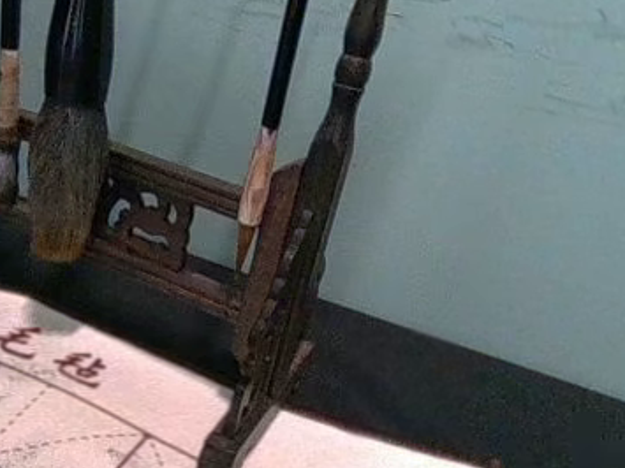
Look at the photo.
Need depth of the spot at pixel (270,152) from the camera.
25.4 centimeters
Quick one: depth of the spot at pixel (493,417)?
35.3 centimeters
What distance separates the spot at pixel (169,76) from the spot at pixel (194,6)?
4.2 centimeters
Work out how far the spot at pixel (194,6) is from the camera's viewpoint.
39.4 centimeters
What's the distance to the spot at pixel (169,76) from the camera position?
41.1 centimeters
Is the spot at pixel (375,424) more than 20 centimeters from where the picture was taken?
yep
